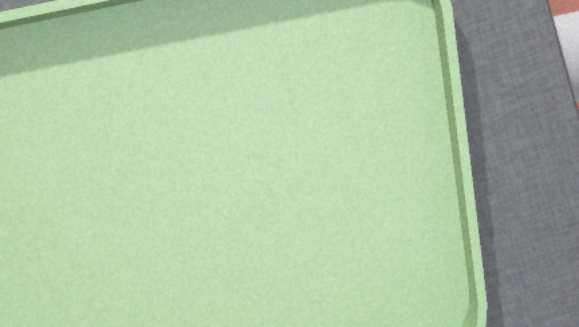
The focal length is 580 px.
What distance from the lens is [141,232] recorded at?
11.08 inches

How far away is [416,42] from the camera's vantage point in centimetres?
25.9

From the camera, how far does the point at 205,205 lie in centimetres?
27.7

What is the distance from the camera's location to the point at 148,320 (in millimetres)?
289

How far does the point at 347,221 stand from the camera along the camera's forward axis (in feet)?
0.900

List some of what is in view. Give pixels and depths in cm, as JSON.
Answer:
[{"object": "tray", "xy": [158, 189], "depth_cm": 27.7}]

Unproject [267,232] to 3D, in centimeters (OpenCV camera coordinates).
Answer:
(-1.0, 3.4, 27.8)

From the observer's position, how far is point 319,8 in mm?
260

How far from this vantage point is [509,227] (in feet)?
0.896

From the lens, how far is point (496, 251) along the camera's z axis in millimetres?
275

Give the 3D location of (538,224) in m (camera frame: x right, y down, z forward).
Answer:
(0.120, 0.030, 0.272)
